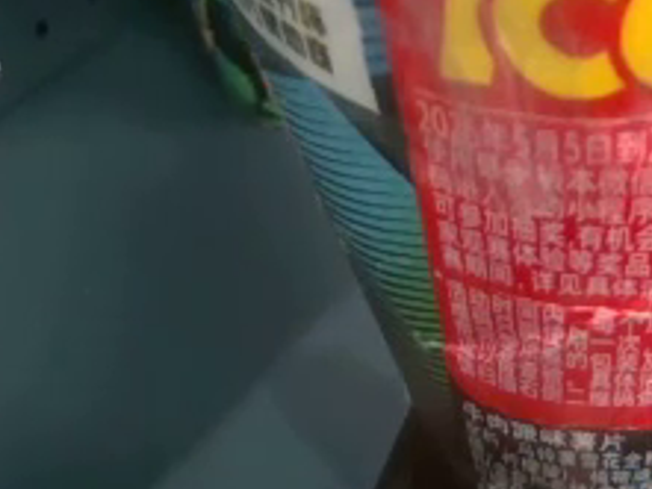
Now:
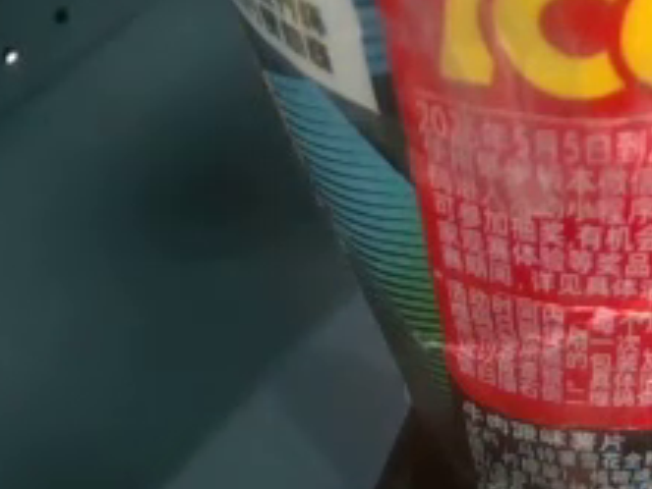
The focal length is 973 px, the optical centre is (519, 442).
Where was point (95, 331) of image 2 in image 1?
[79, 343]
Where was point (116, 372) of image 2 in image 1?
[100, 384]
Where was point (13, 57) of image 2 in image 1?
out of view
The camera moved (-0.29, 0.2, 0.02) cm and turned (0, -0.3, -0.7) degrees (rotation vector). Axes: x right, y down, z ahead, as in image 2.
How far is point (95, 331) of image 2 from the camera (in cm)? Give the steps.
Match in image 1: (79, 343)
Lens distortion: small
With the camera's turn undone = (79, 343) rotated by (0, 0.3, 0.7) degrees = (86, 338)
Parallax in x = 86 - 95 = -9 px, too small to triangulate
Depth ≈ 29.5 cm
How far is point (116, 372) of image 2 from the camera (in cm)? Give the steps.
Match in image 1: (100, 384)
Lens distortion: small
With the camera's turn undone = (100, 384) rotated by (0, 0.3, 0.7) degrees = (107, 379)
Parallax in x = 107 - 116 = -9 px, too small to triangulate
Depth ≈ 28.7 cm
